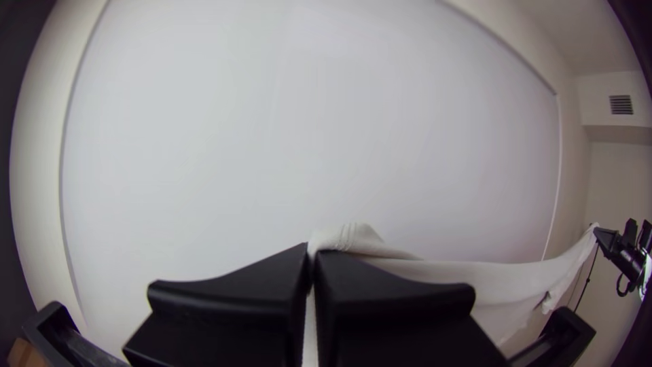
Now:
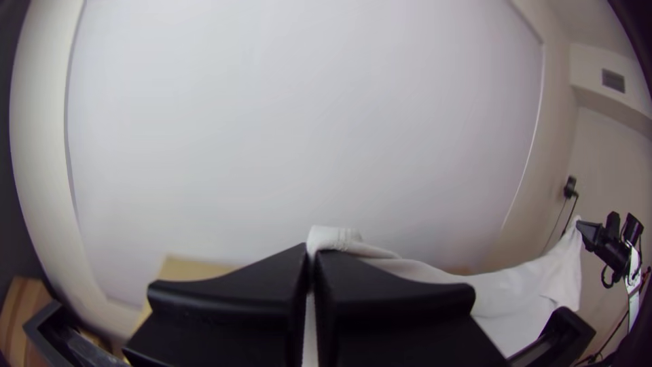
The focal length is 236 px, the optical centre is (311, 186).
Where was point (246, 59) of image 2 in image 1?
[251, 198]
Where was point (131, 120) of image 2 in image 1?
[130, 251]
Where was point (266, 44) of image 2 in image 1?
[274, 179]
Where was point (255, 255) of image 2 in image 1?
out of view
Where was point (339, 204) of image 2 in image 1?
hidden
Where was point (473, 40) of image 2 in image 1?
[503, 126]
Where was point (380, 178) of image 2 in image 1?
hidden
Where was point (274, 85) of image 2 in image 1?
[287, 229]
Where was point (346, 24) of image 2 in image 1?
[369, 143]
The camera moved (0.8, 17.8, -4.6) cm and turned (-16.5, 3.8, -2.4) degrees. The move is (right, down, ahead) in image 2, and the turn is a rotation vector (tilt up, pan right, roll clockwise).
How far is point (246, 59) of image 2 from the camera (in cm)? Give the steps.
In image 1: (251, 198)
Lens distortion: too large to triangulate
Estimated depth: about 45.1 cm
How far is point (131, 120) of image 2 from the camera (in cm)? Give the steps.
In image 1: (130, 251)
Lens distortion: too large to triangulate
Estimated depth: about 44.0 cm
